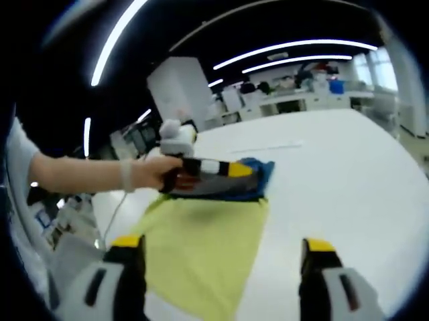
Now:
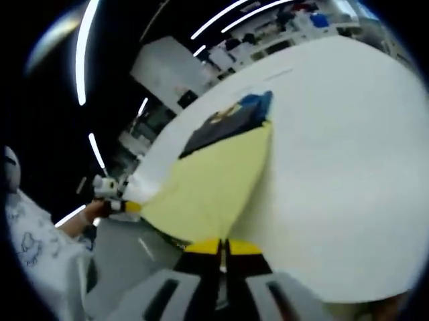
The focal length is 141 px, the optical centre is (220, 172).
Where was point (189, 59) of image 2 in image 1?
[203, 88]
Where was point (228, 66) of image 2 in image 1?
[236, 109]
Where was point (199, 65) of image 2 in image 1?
[209, 97]
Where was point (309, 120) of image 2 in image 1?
[303, 230]
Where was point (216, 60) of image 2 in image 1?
[227, 99]
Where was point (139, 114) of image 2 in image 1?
[138, 121]
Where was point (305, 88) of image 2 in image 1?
[310, 180]
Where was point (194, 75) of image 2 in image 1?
[202, 106]
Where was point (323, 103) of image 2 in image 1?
[324, 211]
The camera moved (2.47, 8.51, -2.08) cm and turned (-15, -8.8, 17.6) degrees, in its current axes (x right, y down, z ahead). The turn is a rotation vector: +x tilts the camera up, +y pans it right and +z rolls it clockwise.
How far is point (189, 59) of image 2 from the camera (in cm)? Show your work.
Same point in image 1: (203, 88)
Lens distortion: too large to triangulate
Depth by eye ≈ 241.8 cm
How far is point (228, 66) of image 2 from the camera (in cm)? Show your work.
Same point in image 1: (236, 109)
Lens distortion: too large to triangulate
Depth by eye ≈ 196.7 cm
